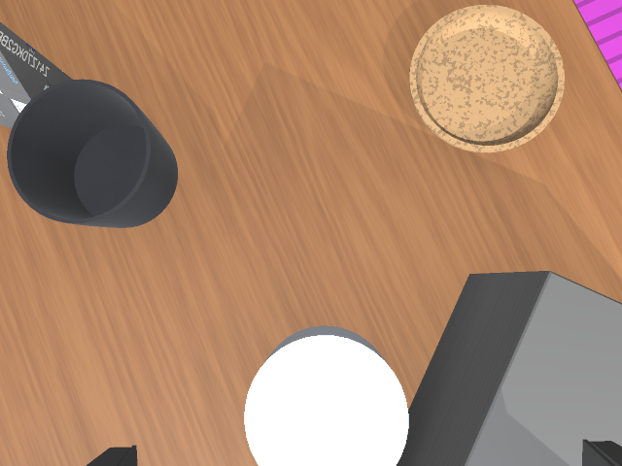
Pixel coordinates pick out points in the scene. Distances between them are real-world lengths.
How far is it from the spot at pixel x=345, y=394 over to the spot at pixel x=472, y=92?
13.8 centimeters.

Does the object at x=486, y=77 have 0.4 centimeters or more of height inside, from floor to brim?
Yes.

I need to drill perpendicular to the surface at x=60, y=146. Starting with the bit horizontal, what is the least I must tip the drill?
4°.

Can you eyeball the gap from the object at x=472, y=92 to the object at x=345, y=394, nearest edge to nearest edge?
8.8 centimeters.

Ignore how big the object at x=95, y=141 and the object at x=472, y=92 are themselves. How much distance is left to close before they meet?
10.4 centimeters.

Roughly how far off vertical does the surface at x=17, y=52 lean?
0°.

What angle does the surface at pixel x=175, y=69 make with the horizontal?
0°.

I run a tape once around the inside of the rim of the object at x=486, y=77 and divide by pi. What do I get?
5.8 centimeters.

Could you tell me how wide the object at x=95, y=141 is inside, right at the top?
5.0 centimeters.

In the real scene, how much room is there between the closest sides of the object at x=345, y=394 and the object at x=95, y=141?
7.4 centimeters.

